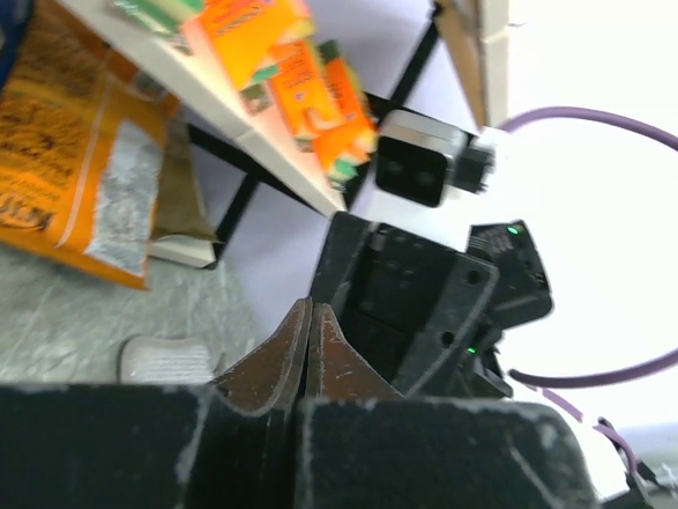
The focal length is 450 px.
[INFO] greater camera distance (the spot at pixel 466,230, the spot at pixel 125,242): The spot at pixel 125,242.
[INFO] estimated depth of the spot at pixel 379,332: 242mm.
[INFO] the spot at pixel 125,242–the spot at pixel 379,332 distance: 289mm.
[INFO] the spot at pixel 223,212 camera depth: 688mm.
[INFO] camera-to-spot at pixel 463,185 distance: 229mm.
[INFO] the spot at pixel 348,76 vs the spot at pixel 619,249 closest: The spot at pixel 348,76.
